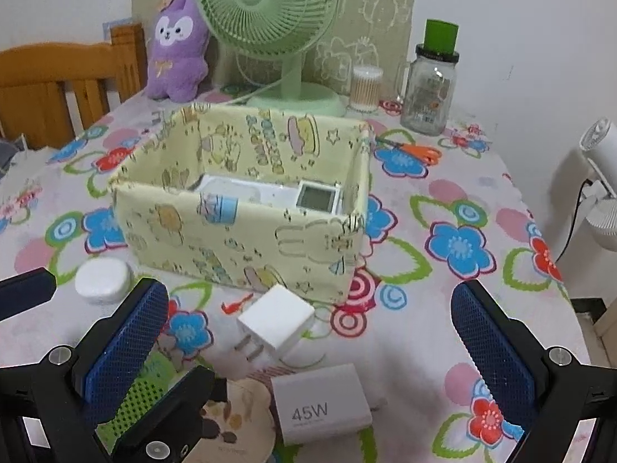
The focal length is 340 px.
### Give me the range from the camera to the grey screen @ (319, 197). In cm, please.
34.2

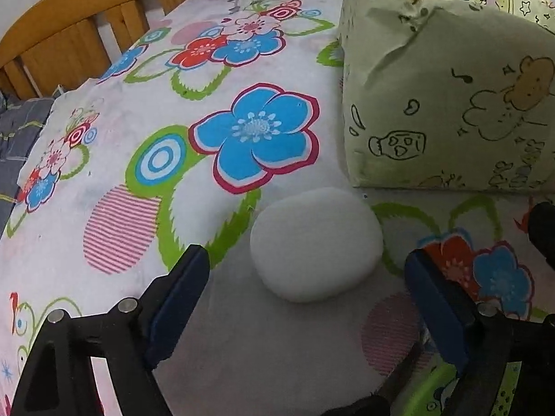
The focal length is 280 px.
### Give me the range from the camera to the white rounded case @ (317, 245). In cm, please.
10.7

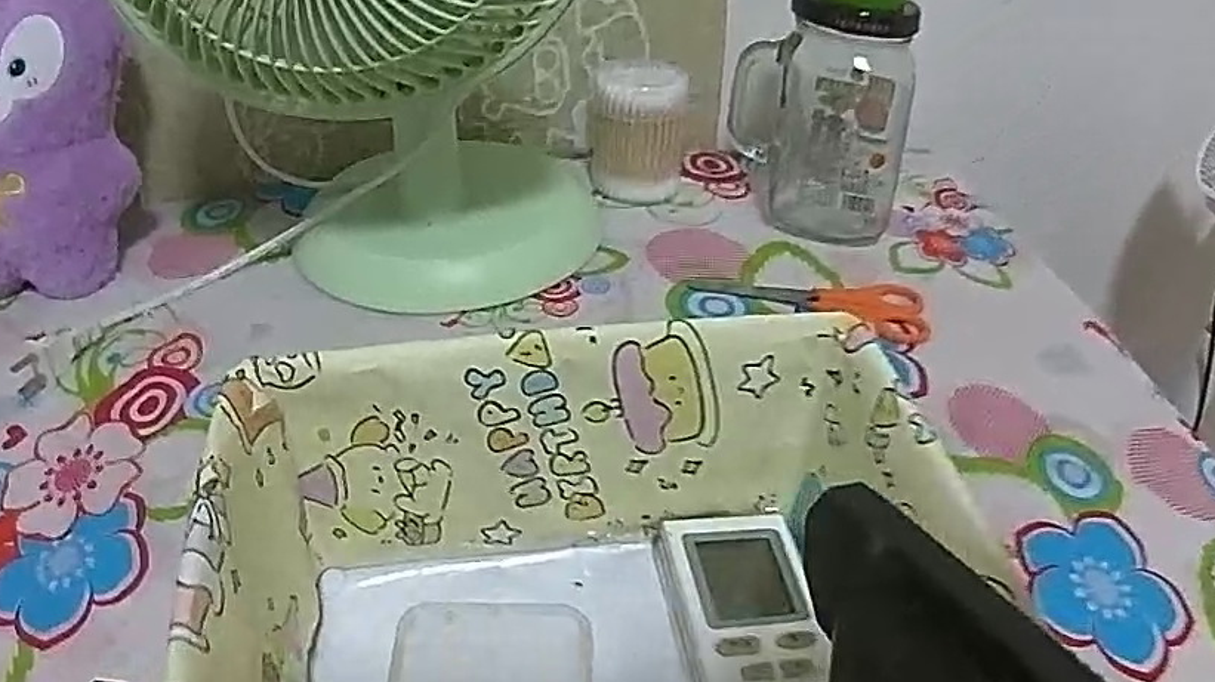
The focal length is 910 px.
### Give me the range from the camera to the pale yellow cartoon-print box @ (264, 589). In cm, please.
24.0

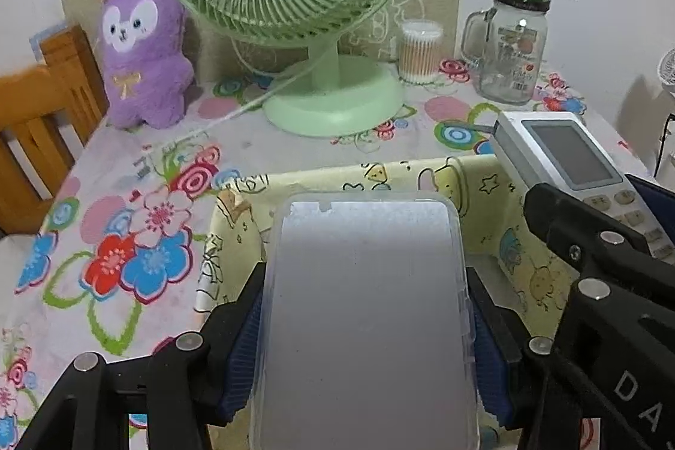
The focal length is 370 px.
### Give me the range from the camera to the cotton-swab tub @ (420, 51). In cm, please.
44.2

